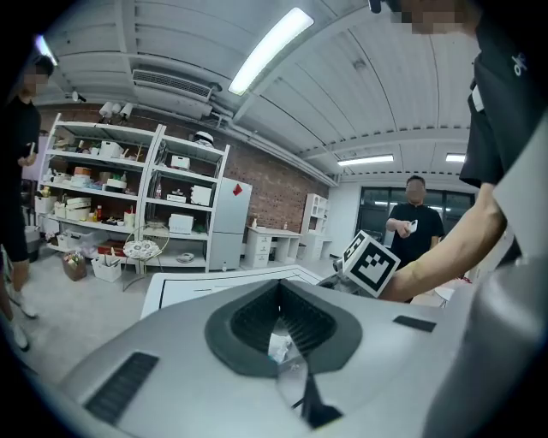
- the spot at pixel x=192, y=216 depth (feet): 5.3
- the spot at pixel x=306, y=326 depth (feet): 0.2
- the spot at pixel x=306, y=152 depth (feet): 10.3
